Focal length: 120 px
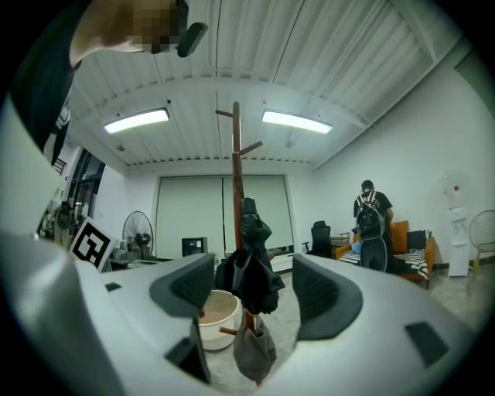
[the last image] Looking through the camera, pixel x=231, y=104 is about 1.48 m away.
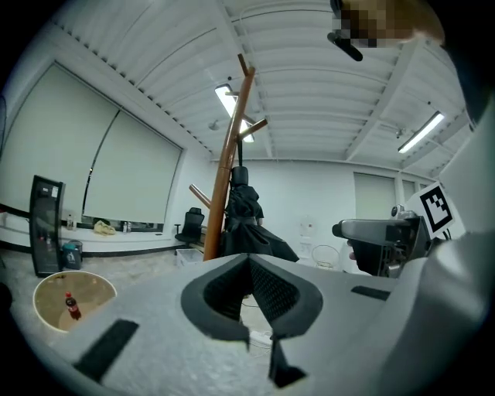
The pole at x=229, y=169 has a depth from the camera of 0.26 m.
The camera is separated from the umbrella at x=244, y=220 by 0.22 m.
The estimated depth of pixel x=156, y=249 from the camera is 2.04 m.
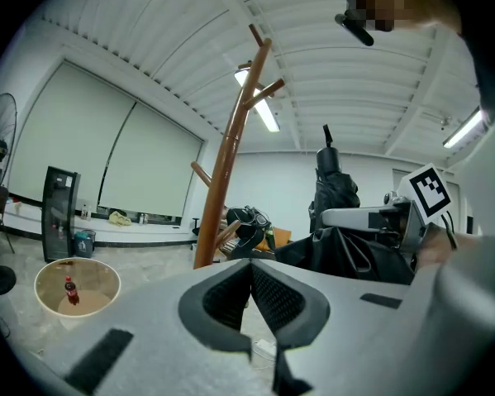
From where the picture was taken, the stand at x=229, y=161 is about 0.20 m away.
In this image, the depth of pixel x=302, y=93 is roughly 1.43 m.
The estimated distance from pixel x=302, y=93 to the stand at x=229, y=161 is 2.10 m.
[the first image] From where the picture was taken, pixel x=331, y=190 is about 2.86 m away.
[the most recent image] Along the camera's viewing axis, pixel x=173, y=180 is 2.50 m out.
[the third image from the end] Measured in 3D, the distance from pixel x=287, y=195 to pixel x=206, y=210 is 2.19 m.
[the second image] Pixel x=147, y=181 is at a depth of 2.02 m.
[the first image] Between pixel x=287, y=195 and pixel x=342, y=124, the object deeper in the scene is pixel x=287, y=195.
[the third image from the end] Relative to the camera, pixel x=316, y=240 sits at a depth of 2.61 m.
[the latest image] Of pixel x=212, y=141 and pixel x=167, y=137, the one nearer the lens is pixel x=167, y=137.
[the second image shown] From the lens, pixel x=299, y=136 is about 2.27 m away.
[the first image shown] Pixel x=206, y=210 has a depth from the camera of 2.77 m.
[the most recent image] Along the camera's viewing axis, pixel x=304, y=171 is 2.68 m out.
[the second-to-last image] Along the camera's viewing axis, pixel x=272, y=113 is 1.74 m out.
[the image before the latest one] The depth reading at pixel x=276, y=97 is 1.44 m.
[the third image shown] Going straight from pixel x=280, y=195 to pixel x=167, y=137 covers 2.78 m.
